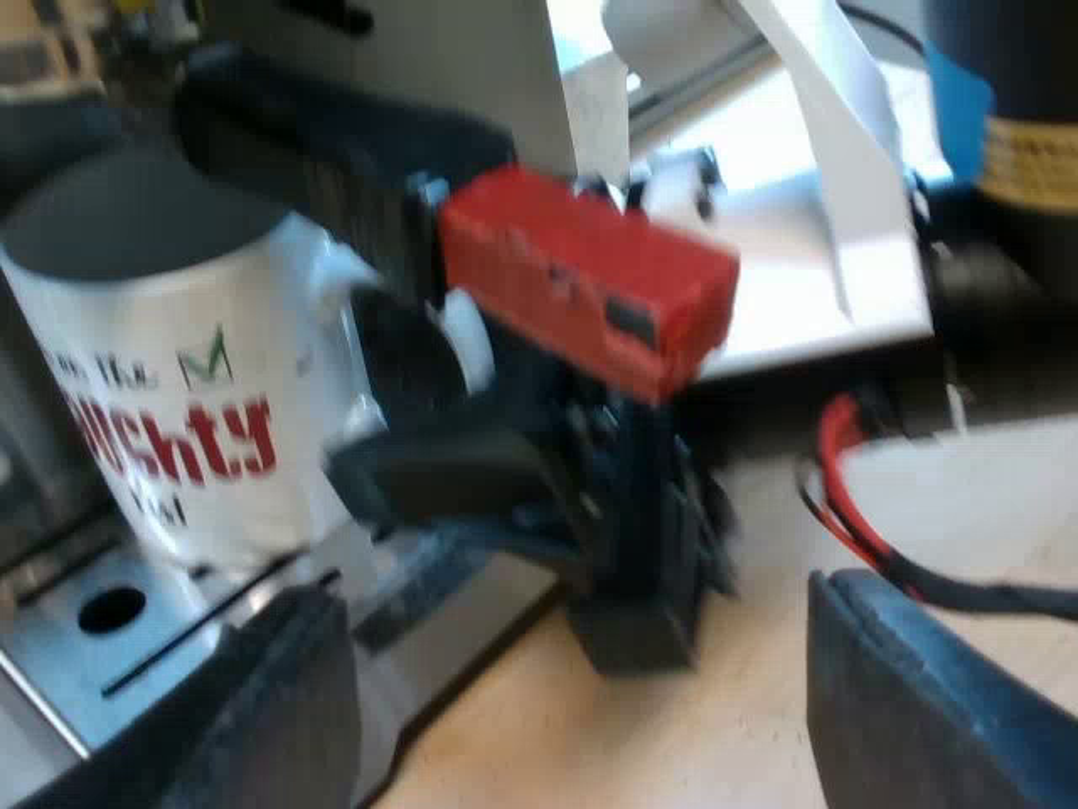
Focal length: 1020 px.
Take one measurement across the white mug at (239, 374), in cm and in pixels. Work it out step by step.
Real size ≈ 12.1 cm
Opposite edges: (129, 149), (319, 538)
Apparent size = √((319 − 129)² + (538 − 149)²) = 433 px
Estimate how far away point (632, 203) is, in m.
0.217
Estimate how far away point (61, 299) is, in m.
0.241
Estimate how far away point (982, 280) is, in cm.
19.1
